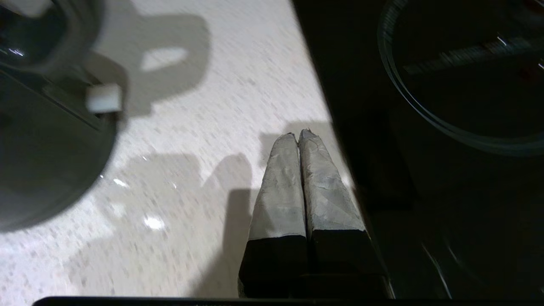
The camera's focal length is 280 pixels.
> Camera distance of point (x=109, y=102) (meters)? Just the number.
0.191
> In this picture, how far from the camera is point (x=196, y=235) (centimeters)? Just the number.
20.4
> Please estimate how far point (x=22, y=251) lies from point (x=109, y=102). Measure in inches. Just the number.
4.9
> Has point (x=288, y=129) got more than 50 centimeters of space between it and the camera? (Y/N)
N
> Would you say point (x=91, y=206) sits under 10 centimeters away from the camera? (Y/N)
N
